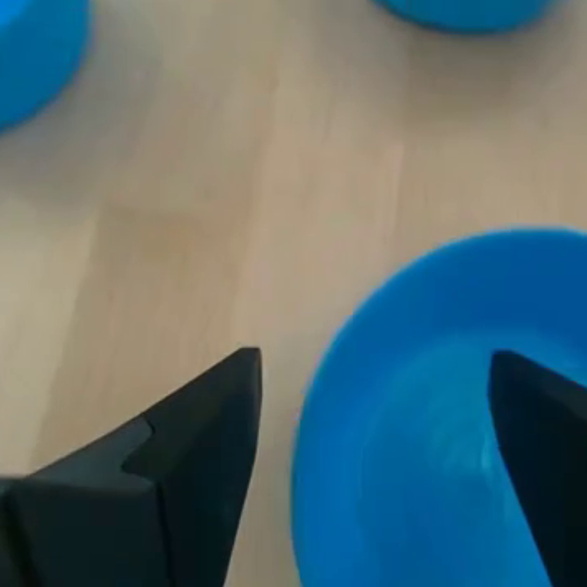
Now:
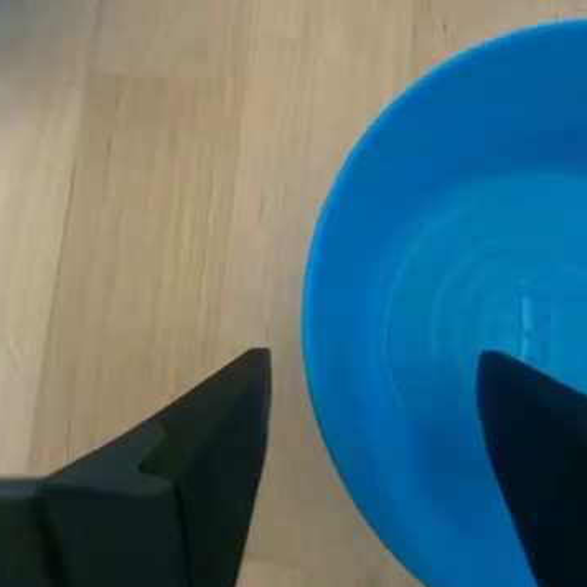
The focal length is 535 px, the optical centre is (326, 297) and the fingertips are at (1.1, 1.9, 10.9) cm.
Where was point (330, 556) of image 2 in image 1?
out of view
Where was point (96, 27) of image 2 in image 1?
[119, 167]
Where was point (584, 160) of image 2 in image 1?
[544, 332]
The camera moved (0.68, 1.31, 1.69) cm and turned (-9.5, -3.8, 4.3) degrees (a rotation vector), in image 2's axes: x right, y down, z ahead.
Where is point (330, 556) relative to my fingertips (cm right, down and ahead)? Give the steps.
Same point in image 1: out of view, so can't triangulate
Estimated depth ≈ 13.3 cm
Right of the camera = (x - centre x) * depth / focal length = (330 - 326) * 13.3 / 535 = 0.1 cm
Down from the camera = (y - centre y) * depth / focal length = (556 - 297) * 13.3 / 535 = 6.4 cm
Offset = (right, down, depth) - fingertips = (0.1, 6.4, 13.3) - (1.1, 1.9, 10.9) = (-1.0, 4.5, 2.4) cm
Would the fingertips close on that exact spot? no
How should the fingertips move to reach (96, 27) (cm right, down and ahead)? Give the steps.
Same point in image 1: (119, 167)
Lens distortion: small
With the camera's turn undone = (119, 167) rotated by (9.5, 3.8, -4.3) degrees = (136, 88)
Shift in y = 88 - 27 = 61 px
Pixels from centre = 88 - 297 = -209 px
Depth = (focal length * move down - pixels from centre * move ahead) / shift = (535 * 1.31 - (-209) * 1.69) / 61 = (700.85 - (-353.21)) / 61 = 1054.06 / 61 = 17.3 cm
Right of the camera ≈ -7.5 cm
Down from the camera ≈ -8.9 cm
Offset = (right, down, depth) - fingertips = (-7.5, -8.9, 17.3) - (1.1, 1.9, 10.9) = (-8.6, -10.8, 6.4) cm
Would the fingertips close on that exact spot? no
